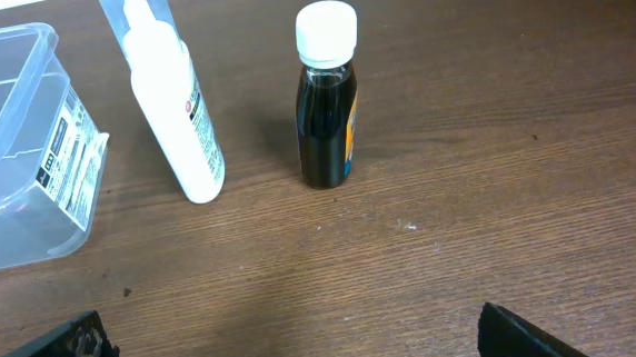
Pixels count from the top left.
<question>How far would the fingers have to move in a straight line to touch the white bottle?</question>
<answer>About 14.1 centimeters straight-line.</answer>
<question>Which side of the fingers is the container seen at (17, 145) on, and how far over?</question>
<answer>Approximately 14.3 centimeters to the left.</answer>
<question>Quick check: fingertips to the container seen at (17, 145), along the approach axis, how far?</question>
<answer>11.7 centimeters along the approach axis.</answer>
<question>In the hand cam, gripper up or down to aim squarely at the container seen at (17, 145)?</question>
<answer>Camera frame says up.</answer>
